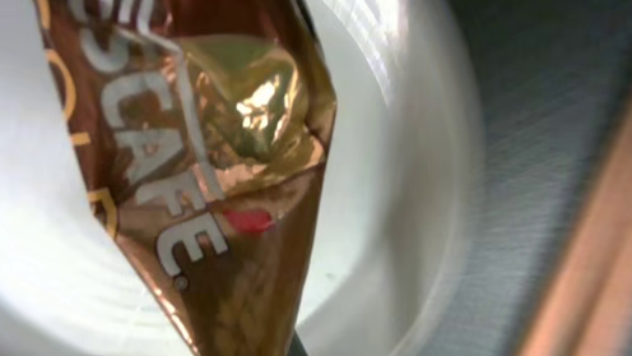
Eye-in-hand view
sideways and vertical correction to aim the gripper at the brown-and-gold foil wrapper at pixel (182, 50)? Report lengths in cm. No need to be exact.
left by 2 centimeters, up by 6 centimeters
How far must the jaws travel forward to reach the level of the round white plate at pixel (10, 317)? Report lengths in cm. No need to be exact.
3 centimeters
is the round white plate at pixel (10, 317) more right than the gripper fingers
no
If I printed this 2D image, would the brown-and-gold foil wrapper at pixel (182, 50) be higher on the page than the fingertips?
yes
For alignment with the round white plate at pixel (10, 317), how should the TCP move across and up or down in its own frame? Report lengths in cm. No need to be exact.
left by 9 centimeters, down by 3 centimeters
